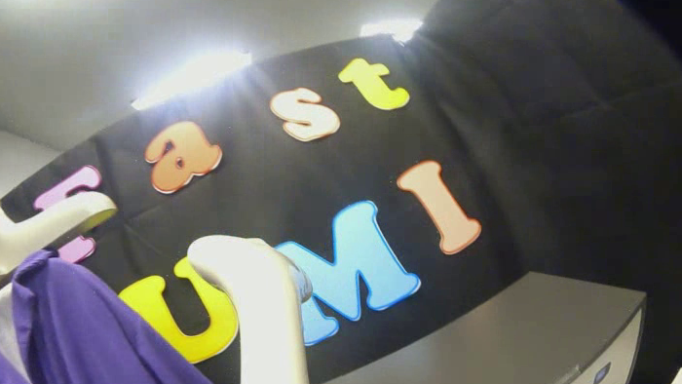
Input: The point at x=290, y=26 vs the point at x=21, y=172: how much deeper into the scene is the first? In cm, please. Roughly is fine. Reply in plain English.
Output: Behind the point at x=21, y=172, at a greater camera distance, sits the point at x=290, y=26, by 106 cm.
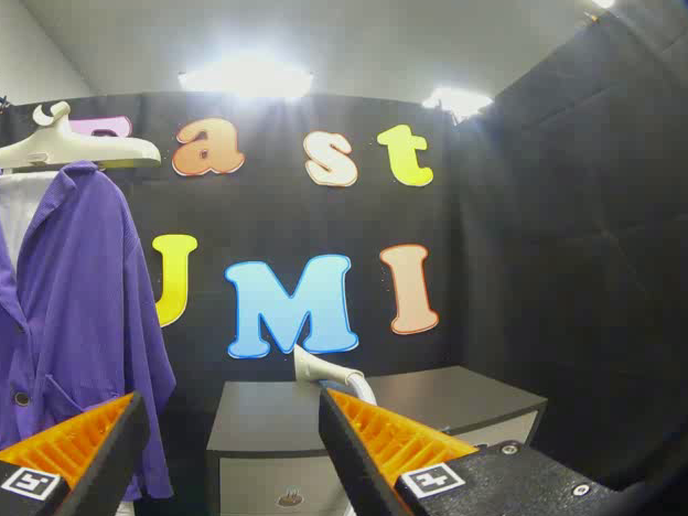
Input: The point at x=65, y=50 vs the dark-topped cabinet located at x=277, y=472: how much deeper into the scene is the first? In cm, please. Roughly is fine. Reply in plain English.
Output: Behind the dark-topped cabinet located at x=277, y=472, at a greater camera distance, sits the point at x=65, y=50, by 162 cm.
